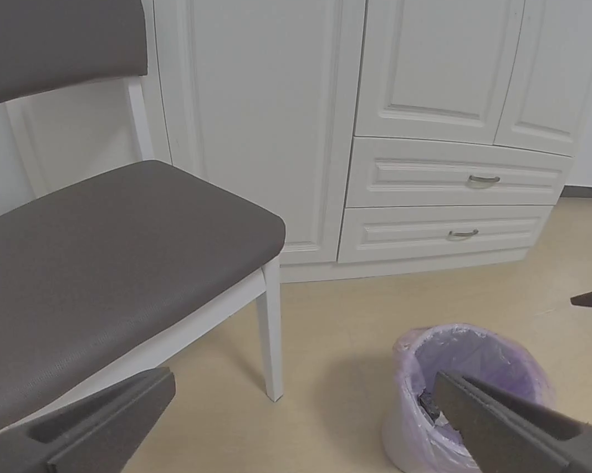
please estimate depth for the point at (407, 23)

47.0 cm.

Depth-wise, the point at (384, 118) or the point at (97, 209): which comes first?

The point at (97, 209).

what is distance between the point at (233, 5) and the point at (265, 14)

6.2 cm.

